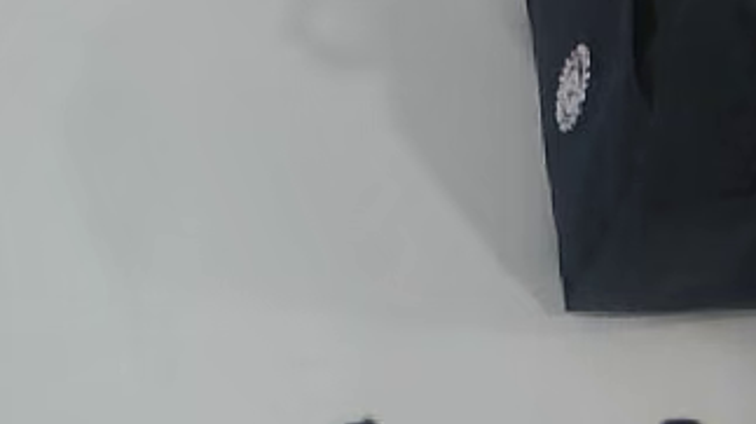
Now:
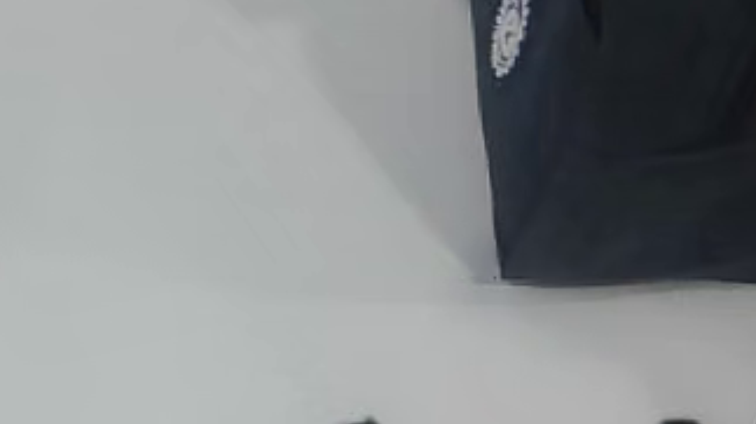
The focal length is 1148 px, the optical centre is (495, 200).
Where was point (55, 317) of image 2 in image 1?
[174, 346]
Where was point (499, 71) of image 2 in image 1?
[563, 126]
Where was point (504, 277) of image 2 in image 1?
[568, 309]
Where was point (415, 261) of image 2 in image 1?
[487, 293]
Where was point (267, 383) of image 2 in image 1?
[360, 403]
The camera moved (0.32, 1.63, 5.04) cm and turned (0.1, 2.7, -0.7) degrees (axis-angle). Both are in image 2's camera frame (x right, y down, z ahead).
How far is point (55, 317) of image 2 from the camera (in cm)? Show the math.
Same point in image 1: (174, 346)
Lens distortion: small
Without the rotation = (174, 346) rotated by (-0.1, -2.7, 0.7) degrees = (113, 346)
Disparity in x = 113 - 55 = 58 px
Pixels from centre = 113 - 495 = -382 px
Depth = (focal length * move right - pixels from centre * move ahead) / disparity = (1148 * 0.32 - (-382) * 5.04) / 58 = (367.36 - (-1925.28)) / 58 = 2292.64 / 58 = 39.5 cm
